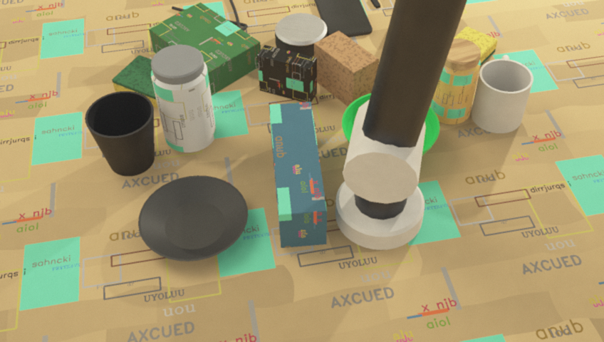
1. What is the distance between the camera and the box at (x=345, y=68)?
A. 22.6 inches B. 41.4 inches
B.
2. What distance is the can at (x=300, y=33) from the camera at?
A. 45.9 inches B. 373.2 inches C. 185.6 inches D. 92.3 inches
A.
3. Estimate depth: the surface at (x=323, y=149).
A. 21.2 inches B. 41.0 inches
B.
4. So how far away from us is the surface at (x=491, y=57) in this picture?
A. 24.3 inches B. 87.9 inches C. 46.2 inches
C.
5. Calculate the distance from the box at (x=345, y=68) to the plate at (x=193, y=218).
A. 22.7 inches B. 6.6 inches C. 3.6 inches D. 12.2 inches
D.
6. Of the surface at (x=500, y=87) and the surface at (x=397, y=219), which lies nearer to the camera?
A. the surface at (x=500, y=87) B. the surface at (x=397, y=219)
B.
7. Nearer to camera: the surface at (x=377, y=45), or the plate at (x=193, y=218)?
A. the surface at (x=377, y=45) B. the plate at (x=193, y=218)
B.
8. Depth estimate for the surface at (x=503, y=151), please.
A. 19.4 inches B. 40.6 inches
B.
